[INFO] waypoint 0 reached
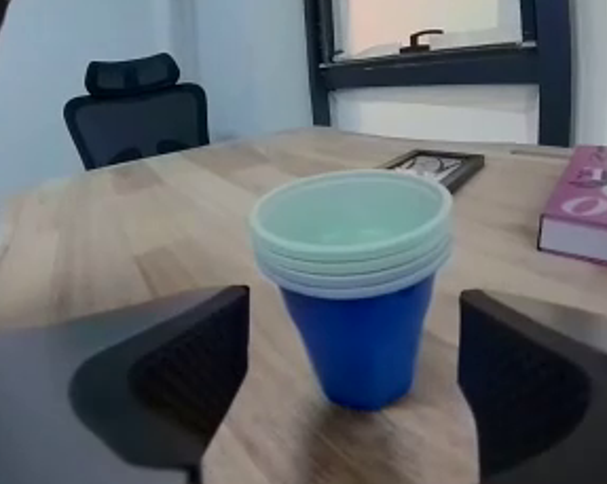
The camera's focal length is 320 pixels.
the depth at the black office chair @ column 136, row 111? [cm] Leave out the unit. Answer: 100.3
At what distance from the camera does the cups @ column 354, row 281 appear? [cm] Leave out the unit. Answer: 9.5
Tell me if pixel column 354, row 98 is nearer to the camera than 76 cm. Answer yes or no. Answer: No
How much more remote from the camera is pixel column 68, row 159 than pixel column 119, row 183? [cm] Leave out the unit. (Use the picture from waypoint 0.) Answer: 111.1
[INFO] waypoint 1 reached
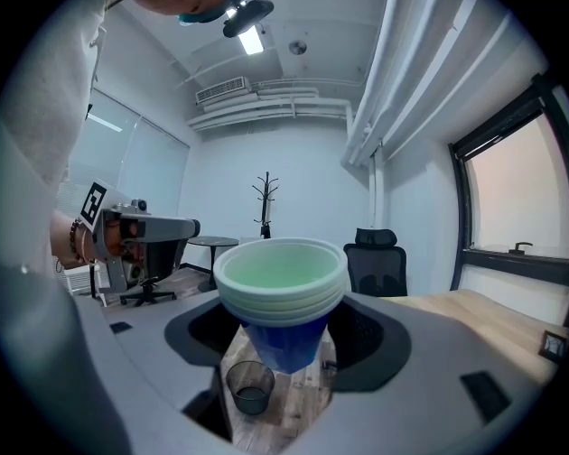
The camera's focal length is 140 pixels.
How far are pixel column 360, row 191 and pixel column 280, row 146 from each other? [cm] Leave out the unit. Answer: 143.7
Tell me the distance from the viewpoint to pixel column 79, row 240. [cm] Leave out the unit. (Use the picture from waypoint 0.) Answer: 33.3
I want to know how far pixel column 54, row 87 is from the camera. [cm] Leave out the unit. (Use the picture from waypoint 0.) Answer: 145.6
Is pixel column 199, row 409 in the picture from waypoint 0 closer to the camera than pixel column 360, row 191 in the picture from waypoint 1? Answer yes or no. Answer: Yes
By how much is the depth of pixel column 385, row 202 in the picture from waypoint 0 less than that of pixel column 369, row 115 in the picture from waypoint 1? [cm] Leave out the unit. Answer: 69.0
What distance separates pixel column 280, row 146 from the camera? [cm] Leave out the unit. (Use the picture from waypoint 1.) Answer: 201.4
